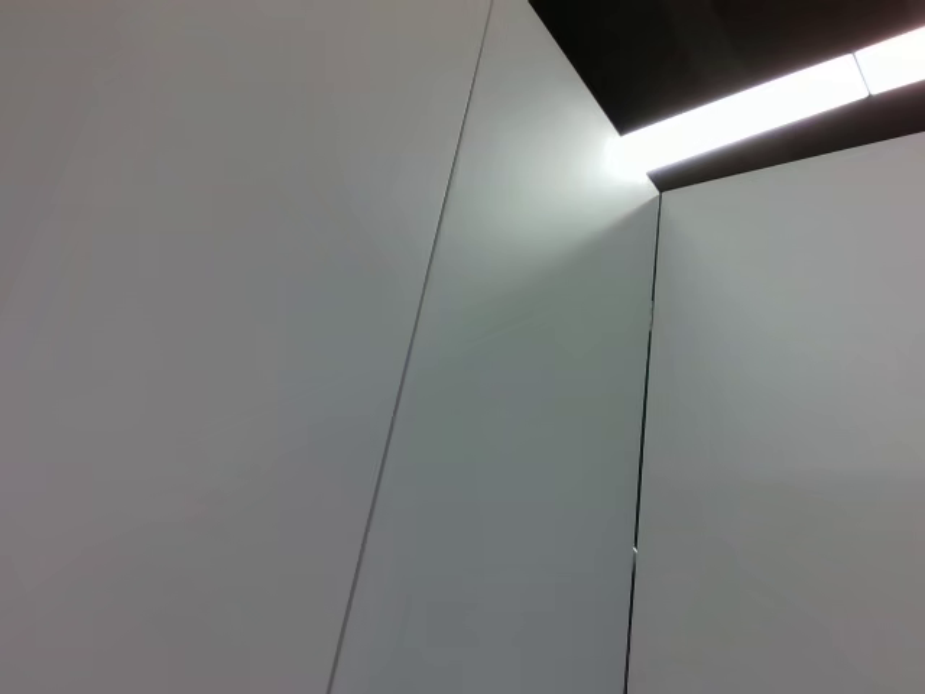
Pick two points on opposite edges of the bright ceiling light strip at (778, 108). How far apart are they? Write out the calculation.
Physical size: about 16.2 cm
Opposite edges: (769, 82), (784, 125)
Size in pixels = sqrt((784 - 769)^2 + (125 - 82)^2) = 46 px
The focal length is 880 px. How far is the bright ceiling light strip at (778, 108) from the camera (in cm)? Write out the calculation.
Distance from the camera = focal length * physical size / size in pixels = 880 * 16.2 / 46 = 309.9 cm
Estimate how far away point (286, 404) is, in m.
0.590
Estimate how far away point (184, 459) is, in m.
0.517
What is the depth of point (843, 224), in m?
1.033
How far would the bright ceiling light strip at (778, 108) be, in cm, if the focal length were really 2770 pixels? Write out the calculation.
Distance from the camera = focal length * physical size / size in pixels = 2770 * 16.2 / 46 = 975.5 cm
